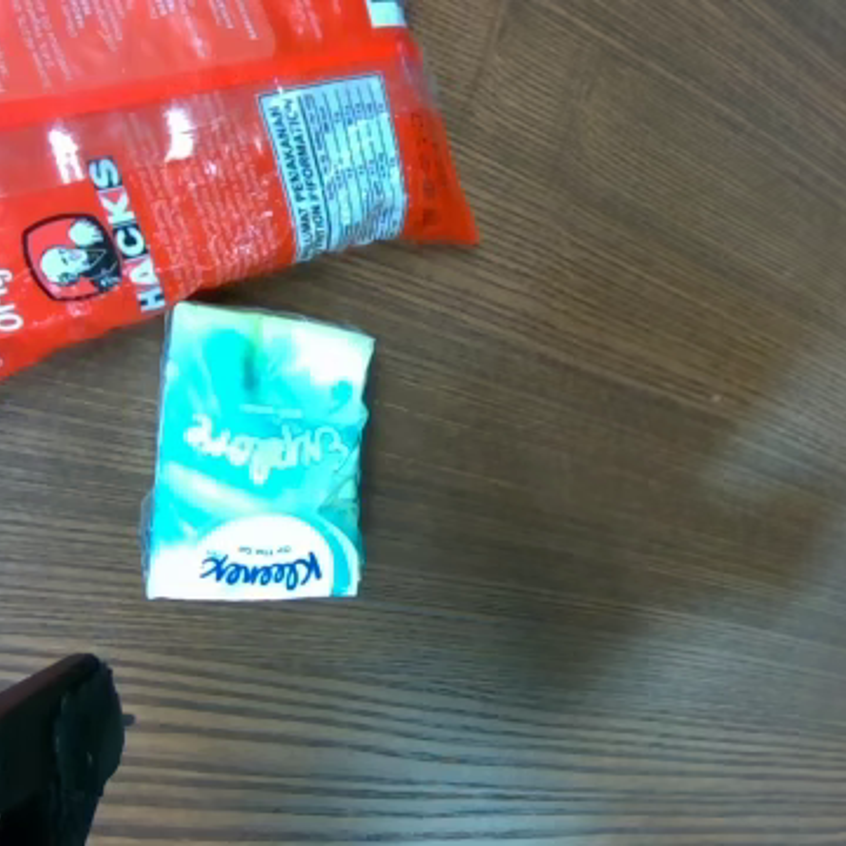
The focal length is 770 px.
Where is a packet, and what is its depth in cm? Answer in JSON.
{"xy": [250, 536], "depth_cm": 18.7}
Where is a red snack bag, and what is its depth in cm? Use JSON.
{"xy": [118, 151], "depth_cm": 15.9}
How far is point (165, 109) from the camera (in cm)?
16.3
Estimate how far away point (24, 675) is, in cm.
19.7
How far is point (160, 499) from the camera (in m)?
0.181
